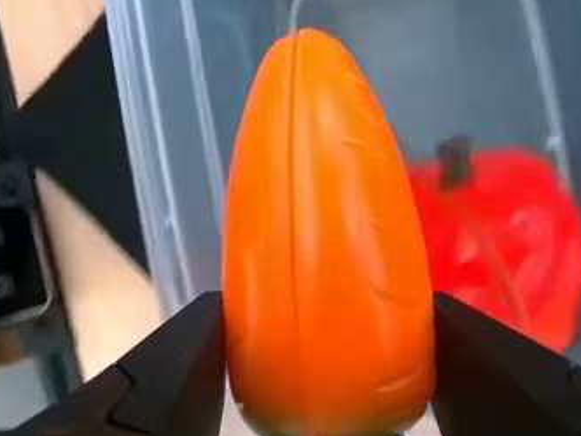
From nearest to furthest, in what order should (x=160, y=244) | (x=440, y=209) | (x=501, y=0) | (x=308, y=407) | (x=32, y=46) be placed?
(x=308, y=407) < (x=160, y=244) < (x=440, y=209) < (x=501, y=0) < (x=32, y=46)

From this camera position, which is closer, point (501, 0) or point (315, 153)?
point (315, 153)

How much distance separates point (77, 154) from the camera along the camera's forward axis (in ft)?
0.705

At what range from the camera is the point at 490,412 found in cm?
8.1

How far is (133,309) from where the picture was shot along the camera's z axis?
21.9cm

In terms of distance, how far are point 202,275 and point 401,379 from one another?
0.157 feet

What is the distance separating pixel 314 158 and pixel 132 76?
0.154ft

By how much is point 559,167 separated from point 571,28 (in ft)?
0.133

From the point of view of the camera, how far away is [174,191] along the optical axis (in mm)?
113

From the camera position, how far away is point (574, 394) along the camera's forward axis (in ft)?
0.223

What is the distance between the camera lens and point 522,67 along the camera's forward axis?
17.7cm

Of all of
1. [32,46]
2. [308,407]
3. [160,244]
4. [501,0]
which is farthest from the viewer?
[32,46]

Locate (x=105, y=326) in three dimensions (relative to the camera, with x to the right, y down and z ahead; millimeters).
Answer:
(-73, 43, 222)

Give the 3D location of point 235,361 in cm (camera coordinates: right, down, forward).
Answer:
(-0.9, 2.3, 9.2)

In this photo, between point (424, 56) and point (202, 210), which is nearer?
point (202, 210)

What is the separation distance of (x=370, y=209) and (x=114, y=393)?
0.149 feet

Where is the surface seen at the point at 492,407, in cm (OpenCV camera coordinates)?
(2.8, 2.7, 8.0)

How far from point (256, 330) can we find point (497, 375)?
36mm

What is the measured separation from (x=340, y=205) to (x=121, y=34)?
61 mm

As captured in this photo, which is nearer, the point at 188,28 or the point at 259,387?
the point at 259,387

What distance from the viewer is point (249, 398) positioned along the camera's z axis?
0.090 m

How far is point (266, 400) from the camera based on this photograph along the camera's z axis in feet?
0.289

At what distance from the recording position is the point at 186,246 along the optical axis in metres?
0.114
